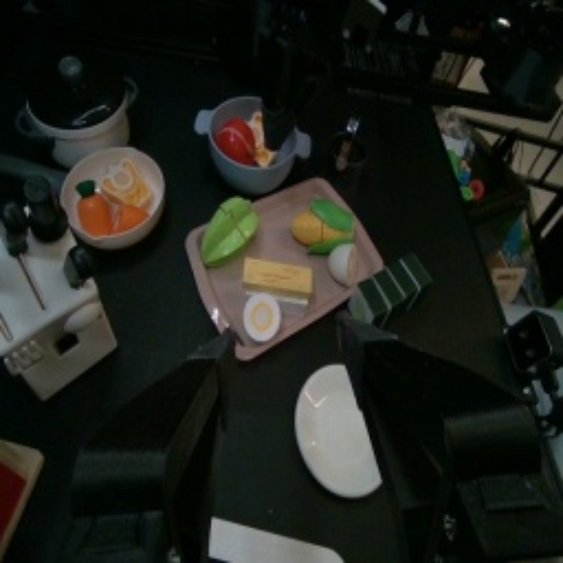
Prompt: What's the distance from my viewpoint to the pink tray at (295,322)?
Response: 15.2 in

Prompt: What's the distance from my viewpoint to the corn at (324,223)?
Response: 17.0 in

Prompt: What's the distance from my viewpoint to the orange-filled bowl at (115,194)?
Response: 16.1 in

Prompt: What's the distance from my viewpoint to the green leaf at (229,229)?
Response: 16.0 in

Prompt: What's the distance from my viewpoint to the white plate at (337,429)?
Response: 13.6 in

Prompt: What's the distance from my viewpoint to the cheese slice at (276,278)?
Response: 14.9 in

